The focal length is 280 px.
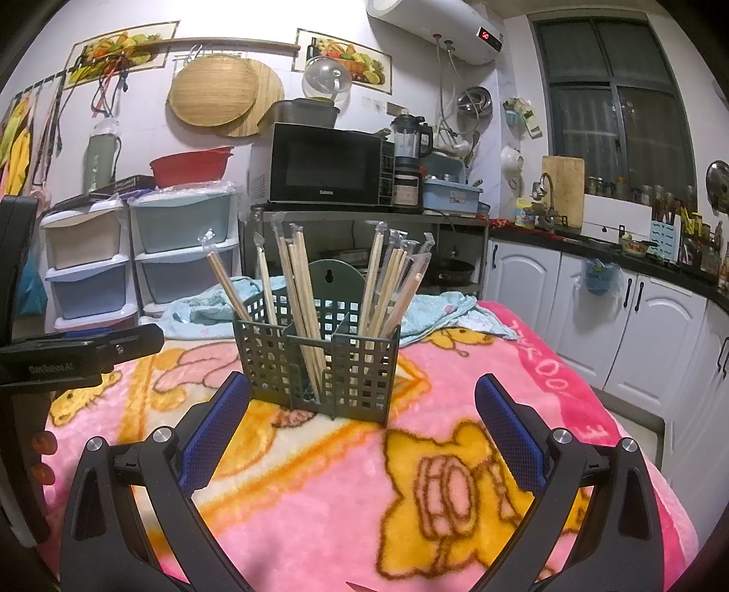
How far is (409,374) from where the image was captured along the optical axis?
1.247 ft

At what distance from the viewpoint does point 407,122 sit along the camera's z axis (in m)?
0.994

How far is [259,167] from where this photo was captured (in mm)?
833

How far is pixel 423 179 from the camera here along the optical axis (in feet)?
3.573

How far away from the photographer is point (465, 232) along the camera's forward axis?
4.858 feet

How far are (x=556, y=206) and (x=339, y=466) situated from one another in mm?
1880

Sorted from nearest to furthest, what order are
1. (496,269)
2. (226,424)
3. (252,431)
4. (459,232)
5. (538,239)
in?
(226,424)
(252,431)
(538,239)
(496,269)
(459,232)

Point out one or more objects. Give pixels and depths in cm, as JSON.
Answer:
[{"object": "microwave", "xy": [328, 164], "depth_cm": 81.8}, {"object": "pink cartoon blanket", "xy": [410, 478], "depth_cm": 21.3}, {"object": "dark green perforated utensil holder", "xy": [360, 364], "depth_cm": 26.6}, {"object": "crumpled light blue cloth", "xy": [438, 310], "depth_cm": 55.9}]

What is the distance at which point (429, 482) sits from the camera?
0.206 metres

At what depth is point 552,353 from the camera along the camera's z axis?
416 mm

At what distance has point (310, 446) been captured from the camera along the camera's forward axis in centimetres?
24.8

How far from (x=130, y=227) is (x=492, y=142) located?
76.03 inches

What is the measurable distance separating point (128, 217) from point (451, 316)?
913 mm

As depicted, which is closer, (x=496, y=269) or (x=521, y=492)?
(x=521, y=492)

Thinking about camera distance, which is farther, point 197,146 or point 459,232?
point 459,232

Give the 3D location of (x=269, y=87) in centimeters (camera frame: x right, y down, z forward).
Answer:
(-39.5, -90.9, 89.7)

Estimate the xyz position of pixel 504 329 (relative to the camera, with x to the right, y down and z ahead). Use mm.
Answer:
(297, 62, 529)

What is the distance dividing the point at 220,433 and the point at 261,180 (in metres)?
0.911
